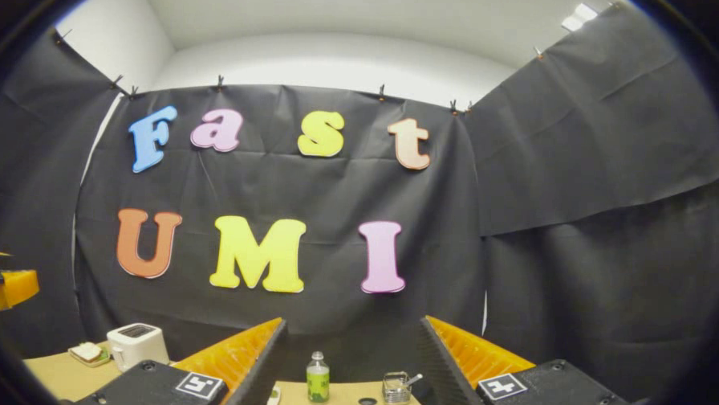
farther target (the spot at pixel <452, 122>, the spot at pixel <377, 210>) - The spot at pixel <452, 122>
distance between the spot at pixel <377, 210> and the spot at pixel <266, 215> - 440 millimeters
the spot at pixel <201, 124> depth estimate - 953 millimeters
